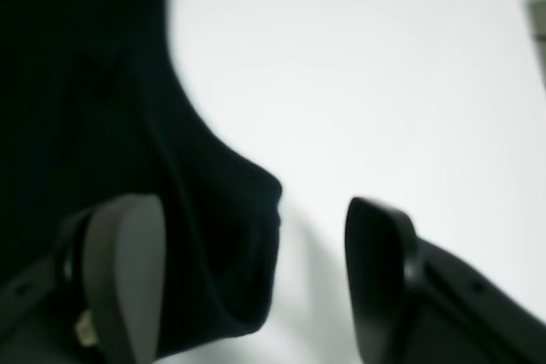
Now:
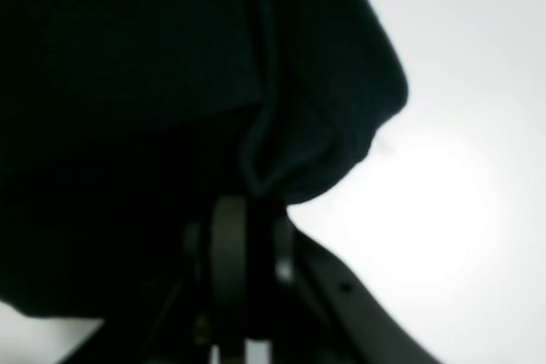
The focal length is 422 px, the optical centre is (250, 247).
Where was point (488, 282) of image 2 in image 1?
out of view
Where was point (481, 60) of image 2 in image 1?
out of view
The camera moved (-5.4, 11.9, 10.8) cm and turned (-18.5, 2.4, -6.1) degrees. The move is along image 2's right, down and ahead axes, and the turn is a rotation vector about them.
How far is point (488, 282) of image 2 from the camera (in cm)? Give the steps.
Match in image 1: out of view, so can't triangulate
Depth by eye ≈ 11.7 cm
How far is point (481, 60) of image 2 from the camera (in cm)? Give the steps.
Match in image 1: out of view, so can't triangulate
Depth by eye ≈ 10.7 cm
